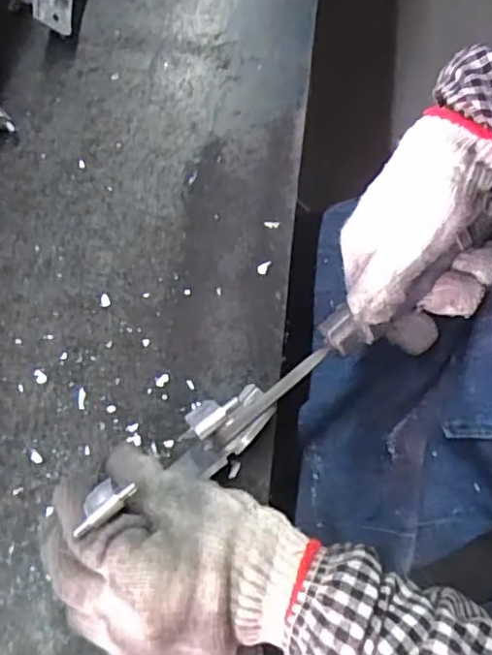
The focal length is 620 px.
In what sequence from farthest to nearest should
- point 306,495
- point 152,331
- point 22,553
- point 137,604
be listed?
1. point 306,495
2. point 152,331
3. point 22,553
4. point 137,604

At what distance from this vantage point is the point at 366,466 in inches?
18.03

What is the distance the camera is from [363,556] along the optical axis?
322 millimetres

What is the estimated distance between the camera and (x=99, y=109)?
0.457m

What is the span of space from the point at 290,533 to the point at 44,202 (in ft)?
0.932

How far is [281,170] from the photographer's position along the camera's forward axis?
447 mm

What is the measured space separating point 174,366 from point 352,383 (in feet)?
0.452

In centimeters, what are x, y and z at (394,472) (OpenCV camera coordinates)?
(10.4, 10.2, 44.5)

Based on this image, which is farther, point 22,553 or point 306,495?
point 306,495

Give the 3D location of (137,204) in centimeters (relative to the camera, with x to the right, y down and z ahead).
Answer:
(-8.0, -9.0, 44.7)

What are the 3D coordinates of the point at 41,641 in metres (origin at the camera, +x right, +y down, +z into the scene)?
(-0.120, 0.183, 0.366)

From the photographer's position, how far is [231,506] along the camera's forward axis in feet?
1.117

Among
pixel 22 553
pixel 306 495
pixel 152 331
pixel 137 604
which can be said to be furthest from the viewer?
pixel 306 495

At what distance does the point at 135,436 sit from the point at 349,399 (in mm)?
164

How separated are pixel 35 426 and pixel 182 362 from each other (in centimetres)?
10.5

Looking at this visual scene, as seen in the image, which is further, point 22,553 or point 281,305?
point 281,305

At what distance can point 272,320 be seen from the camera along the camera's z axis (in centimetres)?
42.5

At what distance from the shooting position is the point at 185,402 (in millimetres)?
412

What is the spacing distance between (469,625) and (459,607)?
27 mm

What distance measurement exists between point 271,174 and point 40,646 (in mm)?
338

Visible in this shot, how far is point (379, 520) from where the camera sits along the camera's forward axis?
0.443 metres

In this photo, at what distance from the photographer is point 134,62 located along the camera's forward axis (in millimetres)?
469

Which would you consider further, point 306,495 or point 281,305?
point 306,495
